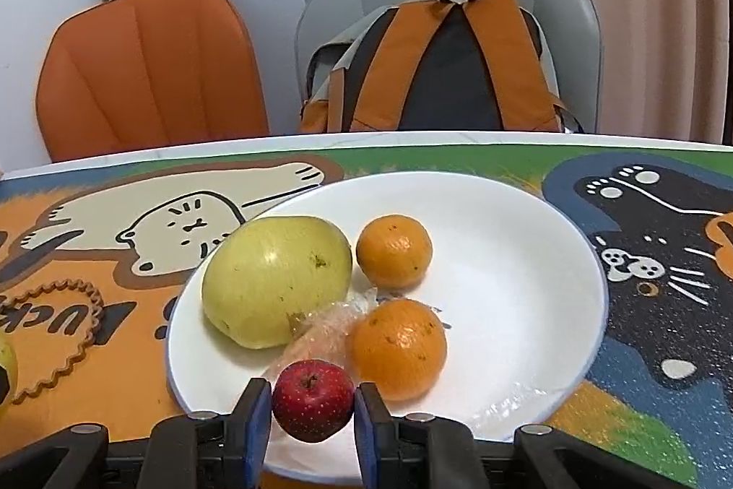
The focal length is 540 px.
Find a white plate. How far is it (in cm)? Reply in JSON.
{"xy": [515, 279], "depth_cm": 26.3}
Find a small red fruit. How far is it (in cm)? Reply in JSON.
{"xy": [314, 391], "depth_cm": 13.0}
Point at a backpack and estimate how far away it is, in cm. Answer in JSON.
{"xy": [435, 64], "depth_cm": 64.9}
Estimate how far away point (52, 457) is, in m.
0.080
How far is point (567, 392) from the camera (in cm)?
17.2
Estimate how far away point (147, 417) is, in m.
0.265
